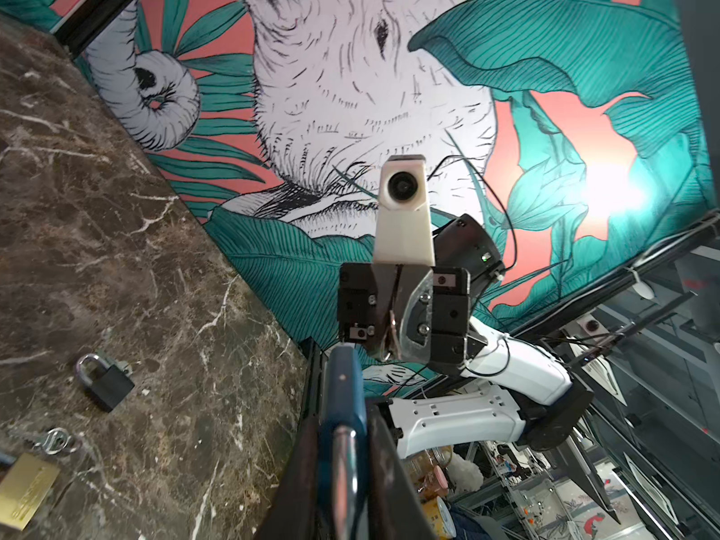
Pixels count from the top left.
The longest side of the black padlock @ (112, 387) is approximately 5.2cm.
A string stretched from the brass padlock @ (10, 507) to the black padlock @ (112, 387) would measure 9.5cm.
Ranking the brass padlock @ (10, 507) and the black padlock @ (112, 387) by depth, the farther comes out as the black padlock.
